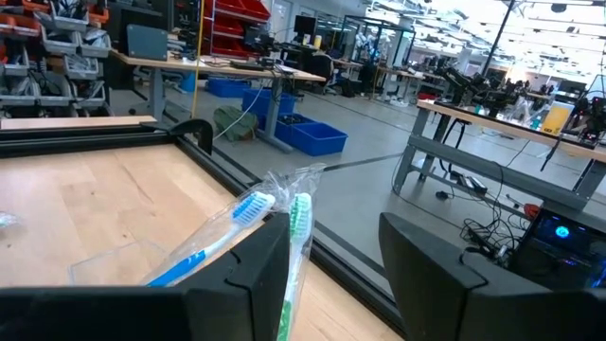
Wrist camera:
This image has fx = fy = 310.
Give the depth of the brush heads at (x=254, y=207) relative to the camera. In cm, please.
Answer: 20 centimetres
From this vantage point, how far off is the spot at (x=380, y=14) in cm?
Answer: 548 centimetres
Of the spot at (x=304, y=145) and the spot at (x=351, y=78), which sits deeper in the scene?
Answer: the spot at (x=351, y=78)
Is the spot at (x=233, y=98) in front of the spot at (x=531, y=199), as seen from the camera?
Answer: no
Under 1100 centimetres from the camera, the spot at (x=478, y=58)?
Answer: yes
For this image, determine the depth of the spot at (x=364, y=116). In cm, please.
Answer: 504 centimetres
